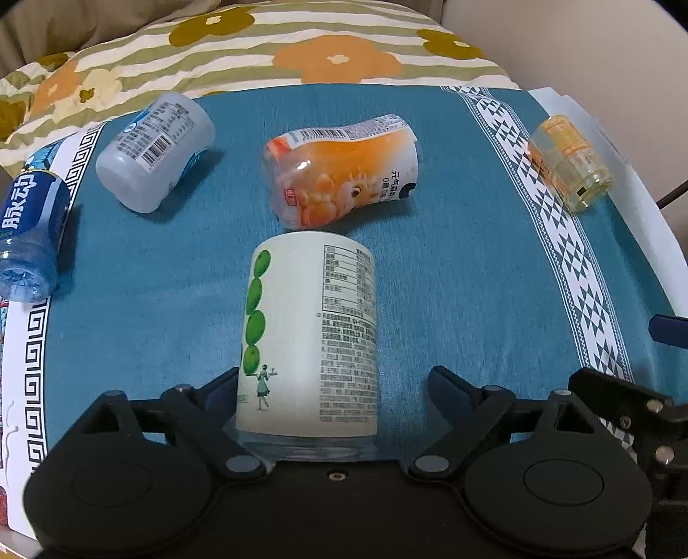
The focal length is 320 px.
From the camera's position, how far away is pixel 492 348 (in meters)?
0.187

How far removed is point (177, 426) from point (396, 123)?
7.24 inches

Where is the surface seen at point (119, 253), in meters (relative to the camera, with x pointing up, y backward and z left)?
(0.033, -0.189, 0.156)

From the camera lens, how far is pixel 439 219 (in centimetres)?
21.9

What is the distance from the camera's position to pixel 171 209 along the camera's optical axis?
20.4 centimetres

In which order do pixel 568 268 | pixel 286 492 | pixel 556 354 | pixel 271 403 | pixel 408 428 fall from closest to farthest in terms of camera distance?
pixel 286 492, pixel 271 403, pixel 408 428, pixel 556 354, pixel 568 268

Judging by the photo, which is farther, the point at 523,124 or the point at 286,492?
the point at 523,124

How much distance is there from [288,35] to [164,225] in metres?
0.755

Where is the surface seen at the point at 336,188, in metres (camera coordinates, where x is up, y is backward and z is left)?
(0.059, -0.165, 0.001)

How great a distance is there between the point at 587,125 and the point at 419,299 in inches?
13.20

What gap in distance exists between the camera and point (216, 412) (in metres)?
0.115

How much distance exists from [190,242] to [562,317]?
10.72 inches

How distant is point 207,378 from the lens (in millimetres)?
167

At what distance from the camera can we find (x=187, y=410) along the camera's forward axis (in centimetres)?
8.2

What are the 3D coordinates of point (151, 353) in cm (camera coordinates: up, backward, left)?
(-3.3, -16.8, 11.2)

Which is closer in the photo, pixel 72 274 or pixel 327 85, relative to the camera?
pixel 72 274

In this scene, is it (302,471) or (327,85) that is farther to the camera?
(327,85)

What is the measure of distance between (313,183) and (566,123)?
0.831 feet

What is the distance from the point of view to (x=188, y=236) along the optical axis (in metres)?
0.197

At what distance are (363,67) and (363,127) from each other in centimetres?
58.9

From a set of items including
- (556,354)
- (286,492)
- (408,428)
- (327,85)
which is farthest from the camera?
(327,85)

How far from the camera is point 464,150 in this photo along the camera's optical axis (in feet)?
0.823

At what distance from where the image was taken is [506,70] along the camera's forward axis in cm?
74.2
